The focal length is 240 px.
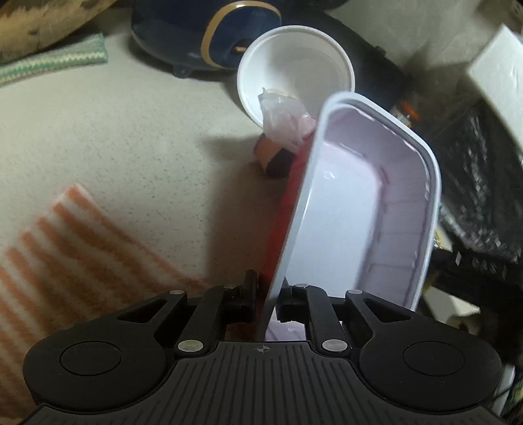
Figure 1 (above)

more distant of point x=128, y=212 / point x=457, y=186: Point x=457, y=186.
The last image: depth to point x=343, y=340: 61 millimetres.
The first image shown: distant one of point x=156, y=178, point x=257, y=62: Point x=257, y=62.
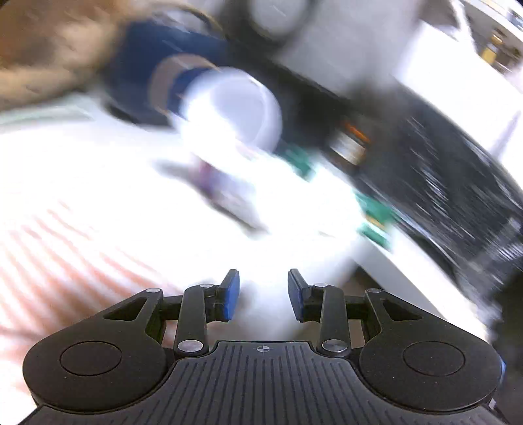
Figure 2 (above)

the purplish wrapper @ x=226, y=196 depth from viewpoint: 269 millimetres.
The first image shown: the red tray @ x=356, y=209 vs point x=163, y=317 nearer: Point x=163, y=317.
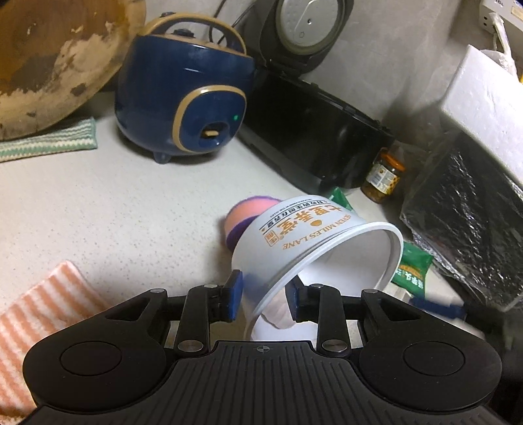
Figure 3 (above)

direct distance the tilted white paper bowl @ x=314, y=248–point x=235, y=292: 43 millimetres.
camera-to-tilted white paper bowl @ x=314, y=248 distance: 116 millimetres.
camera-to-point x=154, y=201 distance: 279 millimetres.
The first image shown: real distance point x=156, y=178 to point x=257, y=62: 211 millimetres.
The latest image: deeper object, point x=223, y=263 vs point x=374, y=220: Point x=374, y=220.
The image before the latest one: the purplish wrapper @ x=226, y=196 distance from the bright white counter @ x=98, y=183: 162 millimetres.
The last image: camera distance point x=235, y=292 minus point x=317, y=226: -21 millimetres.
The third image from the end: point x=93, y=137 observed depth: 173 millimetres.
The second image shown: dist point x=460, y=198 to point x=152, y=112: 606 millimetres.
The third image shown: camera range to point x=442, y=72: 453 millimetres.
